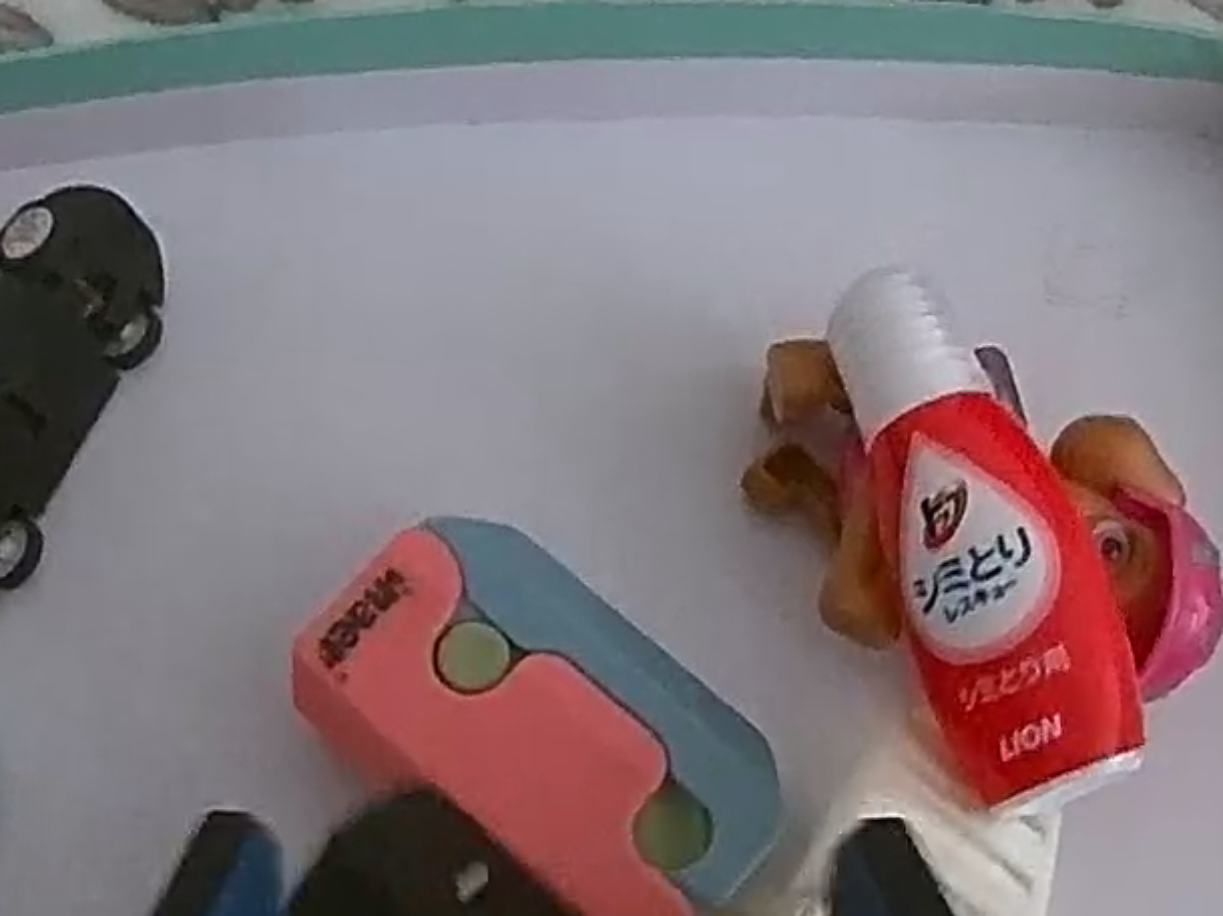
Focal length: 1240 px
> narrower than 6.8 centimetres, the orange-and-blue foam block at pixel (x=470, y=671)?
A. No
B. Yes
B. Yes
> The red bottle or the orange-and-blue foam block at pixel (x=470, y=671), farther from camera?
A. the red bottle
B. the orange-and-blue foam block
B. the orange-and-blue foam block
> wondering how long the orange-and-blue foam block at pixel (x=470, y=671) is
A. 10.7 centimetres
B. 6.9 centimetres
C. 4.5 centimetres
B. 6.9 centimetres
